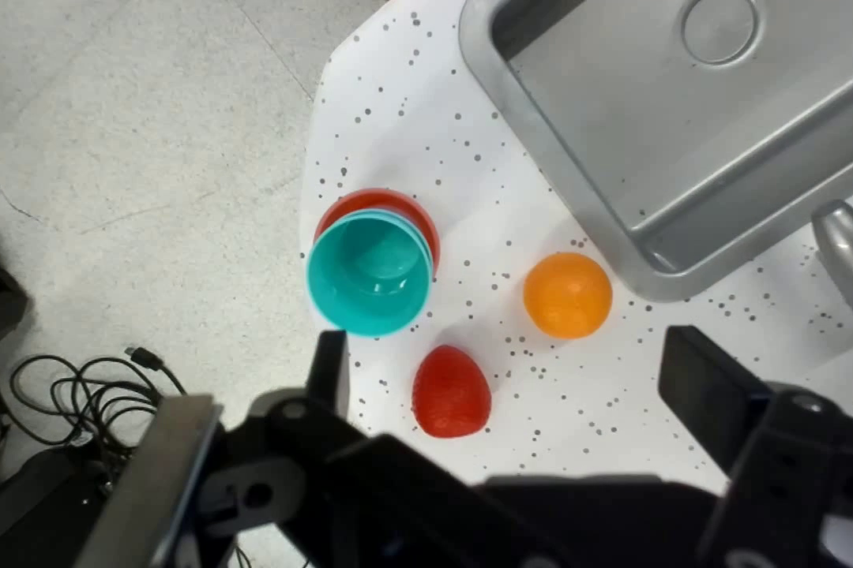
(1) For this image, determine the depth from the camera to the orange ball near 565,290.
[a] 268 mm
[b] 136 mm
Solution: a
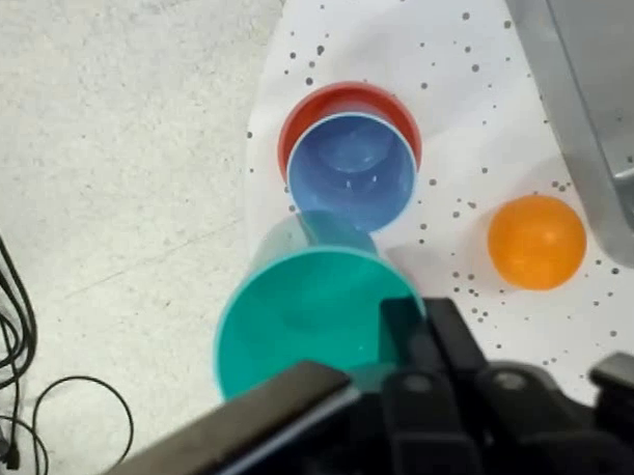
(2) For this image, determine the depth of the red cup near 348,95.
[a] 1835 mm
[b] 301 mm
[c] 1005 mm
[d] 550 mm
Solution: b
